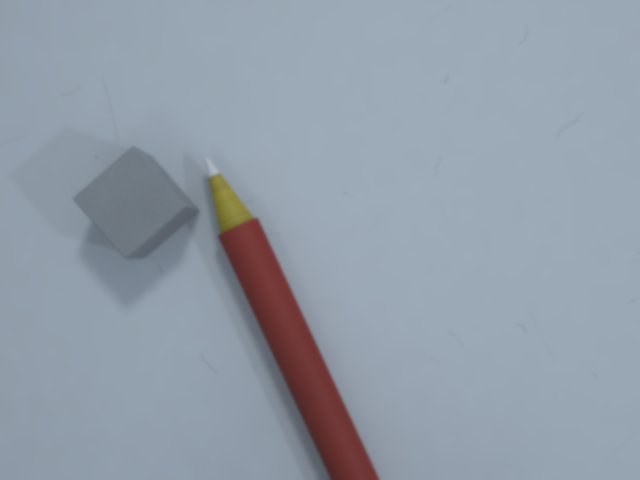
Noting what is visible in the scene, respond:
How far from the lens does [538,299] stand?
0.222 metres

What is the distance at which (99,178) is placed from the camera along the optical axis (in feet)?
0.653

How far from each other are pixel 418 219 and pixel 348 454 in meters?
0.076

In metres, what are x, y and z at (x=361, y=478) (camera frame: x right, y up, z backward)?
(0.012, -0.072, -0.208)

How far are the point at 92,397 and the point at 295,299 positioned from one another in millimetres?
73

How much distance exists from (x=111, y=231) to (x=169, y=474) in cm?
8.1

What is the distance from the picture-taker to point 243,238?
20.8 cm

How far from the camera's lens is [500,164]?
0.222 m

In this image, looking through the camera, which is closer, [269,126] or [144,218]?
[144,218]

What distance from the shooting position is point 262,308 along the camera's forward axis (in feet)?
0.685

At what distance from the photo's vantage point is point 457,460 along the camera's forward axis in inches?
8.71

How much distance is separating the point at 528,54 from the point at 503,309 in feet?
0.271

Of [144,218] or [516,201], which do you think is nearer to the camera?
[144,218]

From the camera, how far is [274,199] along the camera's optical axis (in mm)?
222

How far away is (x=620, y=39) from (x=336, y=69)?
9.2 cm

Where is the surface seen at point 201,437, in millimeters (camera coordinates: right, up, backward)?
(-38, -63, -221)

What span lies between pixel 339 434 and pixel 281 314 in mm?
40

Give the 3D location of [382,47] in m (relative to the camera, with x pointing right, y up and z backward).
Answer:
(0.020, 0.062, -0.223)

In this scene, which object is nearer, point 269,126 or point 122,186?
point 122,186

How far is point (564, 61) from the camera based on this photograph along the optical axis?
0.731 feet

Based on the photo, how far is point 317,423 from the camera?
0.208 metres
